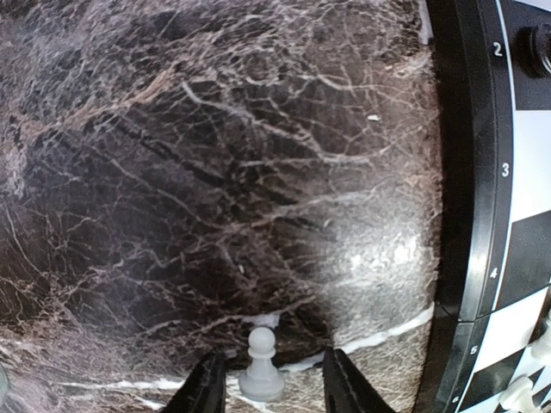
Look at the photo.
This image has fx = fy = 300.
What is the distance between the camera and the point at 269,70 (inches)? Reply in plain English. Along the camera's viewing axis, the point at 269,70 is 2.7 inches out.
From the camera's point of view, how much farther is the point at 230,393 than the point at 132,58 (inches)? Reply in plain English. The point at 230,393 is more remote from the camera than the point at 132,58 by 1.4 inches.
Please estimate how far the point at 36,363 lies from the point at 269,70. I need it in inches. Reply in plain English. The 3D distance between the point at 36,363 and the point at 269,70 comes to 6.1 inches.
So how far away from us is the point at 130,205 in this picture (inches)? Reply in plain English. The point at 130,205 lies at roughly 3.0 inches from the camera.
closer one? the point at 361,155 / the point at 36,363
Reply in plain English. Between the point at 361,155 and the point at 36,363, the lens is nearest to the point at 361,155.
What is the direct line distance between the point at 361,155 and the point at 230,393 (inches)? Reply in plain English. The point at 361,155 and the point at 230,393 are 3.9 inches apart.
